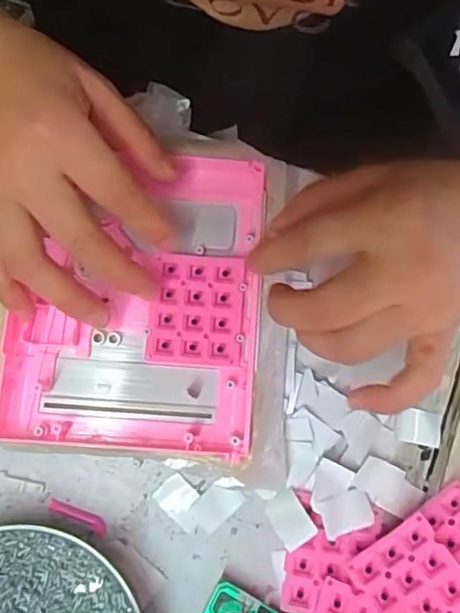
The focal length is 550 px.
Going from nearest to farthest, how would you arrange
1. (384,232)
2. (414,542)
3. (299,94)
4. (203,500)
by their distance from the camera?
1. (384,232)
2. (414,542)
3. (203,500)
4. (299,94)

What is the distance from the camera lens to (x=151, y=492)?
325 mm

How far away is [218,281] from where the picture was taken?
0.305 m

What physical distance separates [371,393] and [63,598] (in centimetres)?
20.5

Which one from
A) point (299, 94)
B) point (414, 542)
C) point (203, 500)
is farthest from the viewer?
point (299, 94)

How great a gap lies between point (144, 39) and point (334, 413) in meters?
0.312

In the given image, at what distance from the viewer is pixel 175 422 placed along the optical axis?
0.302 metres

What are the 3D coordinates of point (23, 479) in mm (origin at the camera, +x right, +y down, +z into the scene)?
(-119, 99, 322)

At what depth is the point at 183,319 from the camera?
30.2 cm

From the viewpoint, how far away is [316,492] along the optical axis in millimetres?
316

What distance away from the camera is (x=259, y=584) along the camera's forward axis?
1.051 feet

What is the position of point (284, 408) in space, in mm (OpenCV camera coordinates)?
(32, 59, 325)

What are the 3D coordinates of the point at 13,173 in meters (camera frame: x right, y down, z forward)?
(-0.096, -0.059, 0.239)

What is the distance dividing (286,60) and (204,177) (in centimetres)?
18.4

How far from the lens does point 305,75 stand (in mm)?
437

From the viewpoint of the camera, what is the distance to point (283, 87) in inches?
17.41

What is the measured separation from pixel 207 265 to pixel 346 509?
159 millimetres

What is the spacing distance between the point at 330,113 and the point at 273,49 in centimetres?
7.0

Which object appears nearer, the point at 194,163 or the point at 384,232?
the point at 384,232

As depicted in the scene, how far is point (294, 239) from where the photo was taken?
24.8 cm

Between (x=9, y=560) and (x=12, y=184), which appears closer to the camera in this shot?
(x=12, y=184)

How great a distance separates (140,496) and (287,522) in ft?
0.280
